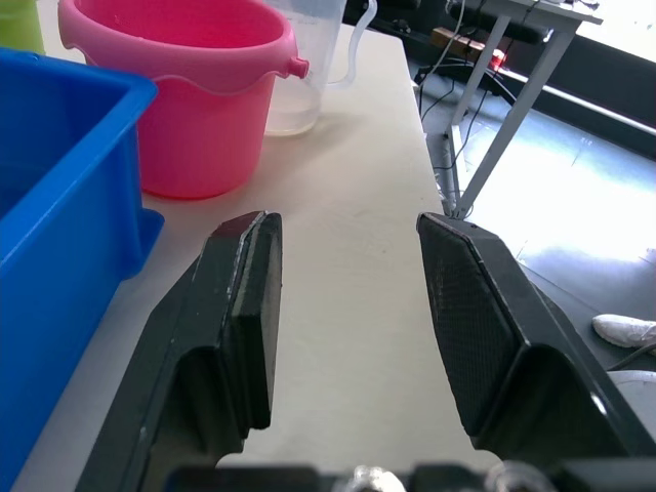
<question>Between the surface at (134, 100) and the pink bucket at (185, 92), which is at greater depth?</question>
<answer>the pink bucket at (185, 92)</answer>
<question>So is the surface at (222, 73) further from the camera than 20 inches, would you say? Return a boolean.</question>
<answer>false</answer>
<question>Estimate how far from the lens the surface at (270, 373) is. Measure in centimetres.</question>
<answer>approx. 6.6 centimetres</answer>
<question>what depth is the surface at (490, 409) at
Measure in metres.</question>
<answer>approx. 0.061 metres</answer>
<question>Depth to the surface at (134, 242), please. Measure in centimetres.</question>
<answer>approx. 18.0 centimetres</answer>
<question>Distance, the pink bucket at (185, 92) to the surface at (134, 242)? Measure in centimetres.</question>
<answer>approx. 7.5 centimetres</answer>
